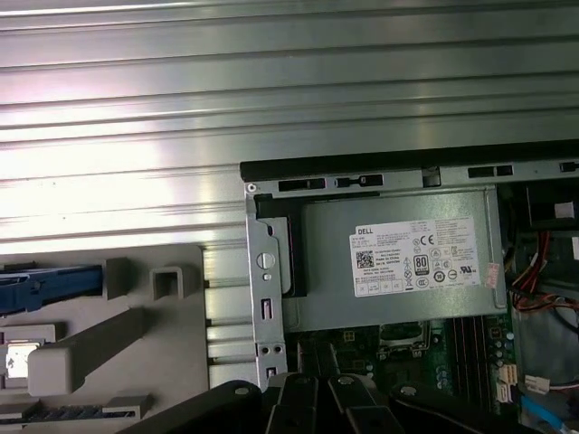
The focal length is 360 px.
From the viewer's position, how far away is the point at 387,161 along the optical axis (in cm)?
20.7

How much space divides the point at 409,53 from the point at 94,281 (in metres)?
0.391

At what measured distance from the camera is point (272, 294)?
19.9 centimetres

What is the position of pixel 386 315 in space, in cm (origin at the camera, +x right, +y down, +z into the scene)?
(5.9, 5.6, 21.5)

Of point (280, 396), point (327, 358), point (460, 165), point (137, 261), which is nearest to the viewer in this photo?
point (280, 396)

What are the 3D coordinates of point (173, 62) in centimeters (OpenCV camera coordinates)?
(-12.4, -17.0, 37.9)

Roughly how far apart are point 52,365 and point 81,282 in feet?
0.292

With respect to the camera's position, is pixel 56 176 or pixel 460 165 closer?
pixel 460 165

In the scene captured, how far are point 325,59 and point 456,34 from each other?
14.7cm

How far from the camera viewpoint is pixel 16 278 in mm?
234

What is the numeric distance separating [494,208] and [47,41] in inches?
17.90

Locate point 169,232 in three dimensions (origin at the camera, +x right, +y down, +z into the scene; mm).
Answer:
(-125, 12, 372)

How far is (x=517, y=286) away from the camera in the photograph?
0.325 meters

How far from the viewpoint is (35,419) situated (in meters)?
0.335

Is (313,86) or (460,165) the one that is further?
(313,86)

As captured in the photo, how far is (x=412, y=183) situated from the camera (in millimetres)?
208

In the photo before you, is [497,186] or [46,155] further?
[46,155]

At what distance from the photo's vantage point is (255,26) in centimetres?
38.2

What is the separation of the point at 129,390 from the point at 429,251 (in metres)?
0.322

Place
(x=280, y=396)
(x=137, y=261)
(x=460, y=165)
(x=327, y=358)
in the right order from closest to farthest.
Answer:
(x=280, y=396) < (x=327, y=358) < (x=460, y=165) < (x=137, y=261)

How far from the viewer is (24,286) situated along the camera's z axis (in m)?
0.229

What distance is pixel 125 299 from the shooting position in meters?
0.362

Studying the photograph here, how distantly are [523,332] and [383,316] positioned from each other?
0.248 m
